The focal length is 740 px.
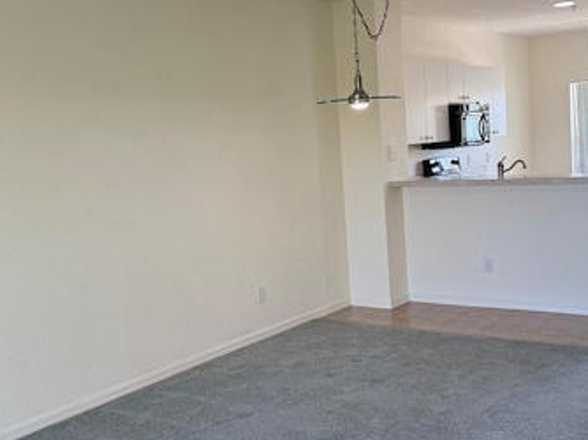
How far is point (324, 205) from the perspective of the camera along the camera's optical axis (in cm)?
597

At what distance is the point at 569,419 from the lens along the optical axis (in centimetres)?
351

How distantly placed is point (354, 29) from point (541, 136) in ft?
14.5

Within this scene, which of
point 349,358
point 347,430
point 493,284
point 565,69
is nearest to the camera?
point 347,430

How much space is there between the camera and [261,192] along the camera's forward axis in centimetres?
538

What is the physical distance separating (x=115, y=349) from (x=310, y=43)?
113 inches

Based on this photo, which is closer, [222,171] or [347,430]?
[347,430]

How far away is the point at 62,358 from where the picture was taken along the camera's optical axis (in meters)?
4.05

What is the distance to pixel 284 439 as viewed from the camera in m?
3.54

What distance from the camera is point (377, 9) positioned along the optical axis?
5.86m

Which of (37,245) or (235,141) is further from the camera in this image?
(235,141)

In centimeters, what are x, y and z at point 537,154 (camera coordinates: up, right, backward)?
(85, 314, -942)

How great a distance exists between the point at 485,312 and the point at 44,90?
363 centimetres

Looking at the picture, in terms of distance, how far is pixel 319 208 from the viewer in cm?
592

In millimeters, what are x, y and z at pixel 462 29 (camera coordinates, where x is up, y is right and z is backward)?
(2046, 1802, -7851)

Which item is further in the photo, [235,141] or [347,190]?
[347,190]

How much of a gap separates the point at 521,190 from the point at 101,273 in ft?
10.7

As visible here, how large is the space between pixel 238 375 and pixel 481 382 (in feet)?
4.73

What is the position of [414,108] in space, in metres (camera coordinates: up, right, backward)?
(1.04, 1.12, -6.83)

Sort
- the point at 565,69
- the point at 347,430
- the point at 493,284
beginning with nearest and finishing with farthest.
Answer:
1. the point at 347,430
2. the point at 493,284
3. the point at 565,69

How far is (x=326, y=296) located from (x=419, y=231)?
98 cm

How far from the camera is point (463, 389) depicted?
13.2ft

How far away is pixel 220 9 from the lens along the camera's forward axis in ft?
16.5
